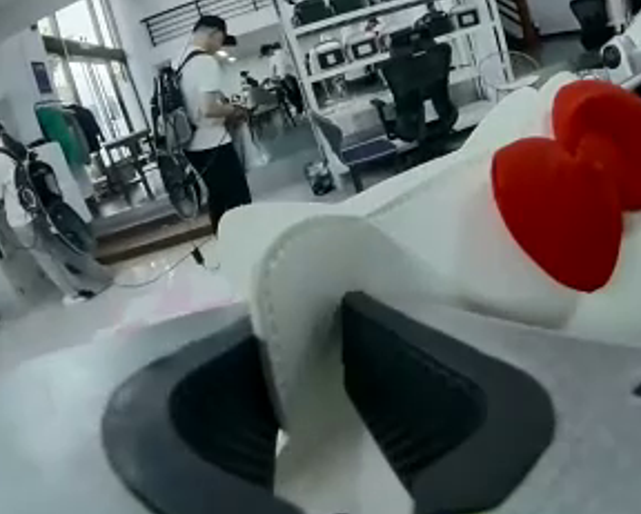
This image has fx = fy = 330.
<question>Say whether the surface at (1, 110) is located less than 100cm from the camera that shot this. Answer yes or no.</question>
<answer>No</answer>
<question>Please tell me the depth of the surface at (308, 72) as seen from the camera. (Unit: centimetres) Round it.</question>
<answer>Estimated at 263cm.</answer>
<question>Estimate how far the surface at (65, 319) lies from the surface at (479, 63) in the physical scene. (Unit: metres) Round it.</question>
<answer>It's about 4.51m.</answer>
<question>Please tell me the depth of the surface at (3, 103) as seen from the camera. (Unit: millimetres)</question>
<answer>It's about 2229mm away.</answer>
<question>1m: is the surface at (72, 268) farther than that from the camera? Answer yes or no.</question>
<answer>Yes</answer>
